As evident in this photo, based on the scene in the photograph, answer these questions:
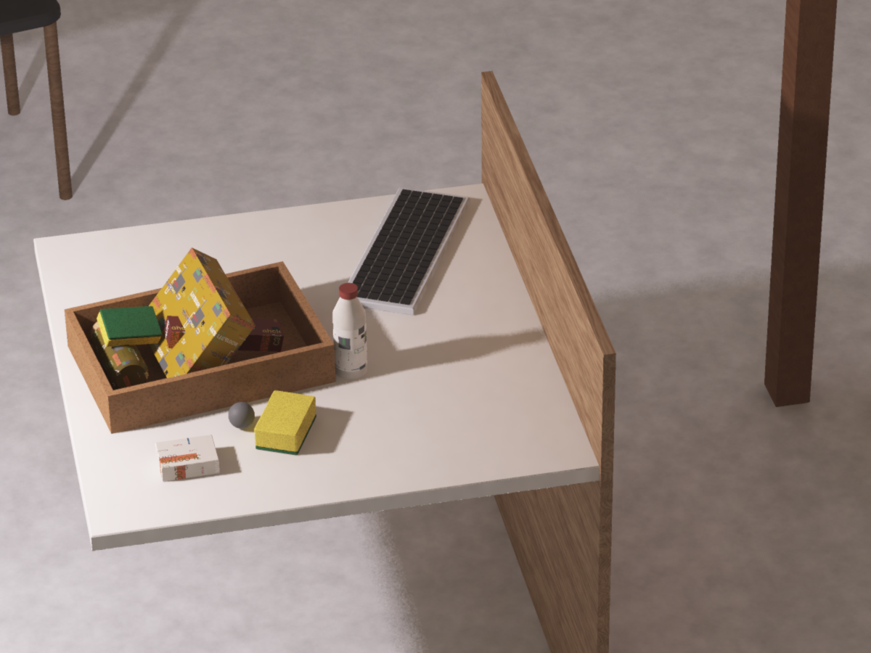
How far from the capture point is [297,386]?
5.217 m

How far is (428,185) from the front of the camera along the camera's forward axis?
691.5 cm

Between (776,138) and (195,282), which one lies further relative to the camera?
(776,138)

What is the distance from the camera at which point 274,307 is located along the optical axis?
17.752ft

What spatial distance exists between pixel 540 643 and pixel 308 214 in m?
0.863

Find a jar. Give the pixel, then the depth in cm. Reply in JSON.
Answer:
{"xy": [120, 361], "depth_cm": 518.8}

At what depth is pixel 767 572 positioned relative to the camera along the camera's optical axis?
5.836 m

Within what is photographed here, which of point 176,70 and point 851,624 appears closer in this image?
point 851,624

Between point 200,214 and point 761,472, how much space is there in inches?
56.76

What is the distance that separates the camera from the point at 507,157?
5.467 m

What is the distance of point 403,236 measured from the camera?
5.559 meters

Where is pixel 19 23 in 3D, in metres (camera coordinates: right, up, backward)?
(-0.855, 0.622, -6.598)

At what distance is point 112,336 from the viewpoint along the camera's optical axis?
204.62 inches

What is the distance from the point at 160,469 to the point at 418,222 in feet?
2.608

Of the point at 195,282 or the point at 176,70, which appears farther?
the point at 176,70

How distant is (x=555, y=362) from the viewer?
527.8 cm

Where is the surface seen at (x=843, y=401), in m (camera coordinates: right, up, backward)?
(0.795, -0.146, -6.259)

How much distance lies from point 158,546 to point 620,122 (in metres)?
1.738
